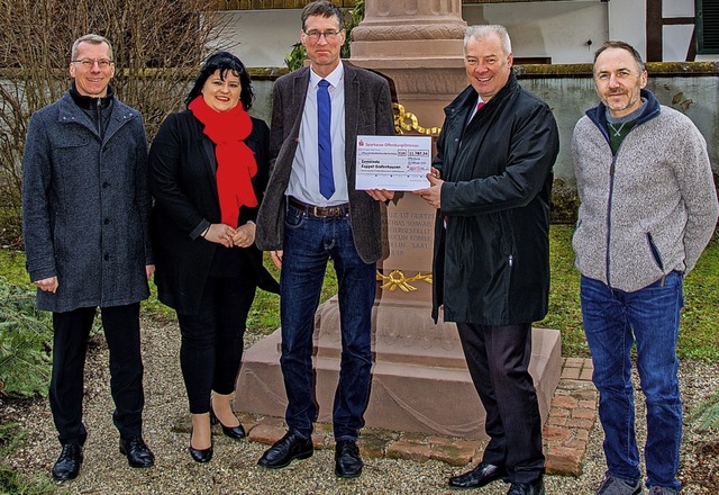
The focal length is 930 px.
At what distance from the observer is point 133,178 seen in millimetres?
4254

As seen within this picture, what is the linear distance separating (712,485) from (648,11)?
396 inches

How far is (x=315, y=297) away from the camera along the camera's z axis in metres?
4.30

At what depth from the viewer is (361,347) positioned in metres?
4.26

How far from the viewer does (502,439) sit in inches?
162

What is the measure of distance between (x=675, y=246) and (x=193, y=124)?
2151 millimetres

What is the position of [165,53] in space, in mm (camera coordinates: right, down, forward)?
(-2136, -2136, 10273)

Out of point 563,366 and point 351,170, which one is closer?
point 351,170

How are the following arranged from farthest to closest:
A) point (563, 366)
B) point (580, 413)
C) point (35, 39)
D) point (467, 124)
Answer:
point (35, 39) → point (563, 366) → point (580, 413) → point (467, 124)

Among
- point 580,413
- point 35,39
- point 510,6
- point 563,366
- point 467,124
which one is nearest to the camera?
point 467,124

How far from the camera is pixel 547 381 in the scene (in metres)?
5.06

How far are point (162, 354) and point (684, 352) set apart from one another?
3.54 m

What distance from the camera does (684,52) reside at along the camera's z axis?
12.9 metres

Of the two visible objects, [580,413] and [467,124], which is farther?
[580,413]

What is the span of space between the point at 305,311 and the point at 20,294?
3.04m

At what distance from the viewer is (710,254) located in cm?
908

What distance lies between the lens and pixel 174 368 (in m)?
6.12

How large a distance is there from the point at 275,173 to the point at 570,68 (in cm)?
734

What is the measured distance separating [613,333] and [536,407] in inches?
18.5

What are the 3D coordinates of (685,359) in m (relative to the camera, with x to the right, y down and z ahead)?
(2.13, 0.73, 6.09)

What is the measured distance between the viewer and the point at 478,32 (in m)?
3.71

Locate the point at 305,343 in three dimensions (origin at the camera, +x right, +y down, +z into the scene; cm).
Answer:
(-26, 45, 437)

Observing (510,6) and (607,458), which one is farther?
(510,6)
